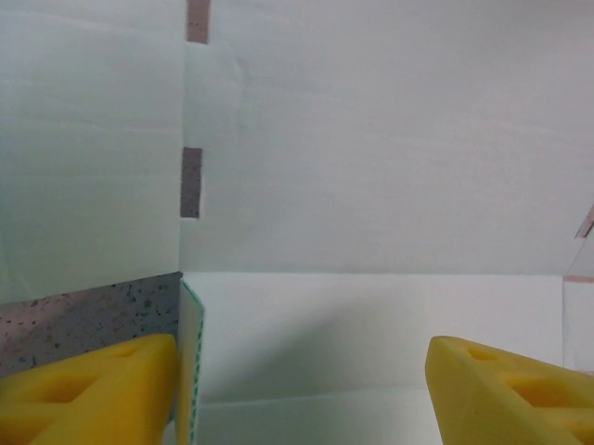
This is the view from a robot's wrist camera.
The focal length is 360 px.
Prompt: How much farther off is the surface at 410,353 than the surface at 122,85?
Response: 55 mm.

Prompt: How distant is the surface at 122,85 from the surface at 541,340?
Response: 178 mm.

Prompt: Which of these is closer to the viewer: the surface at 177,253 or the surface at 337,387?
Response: The surface at 177,253.

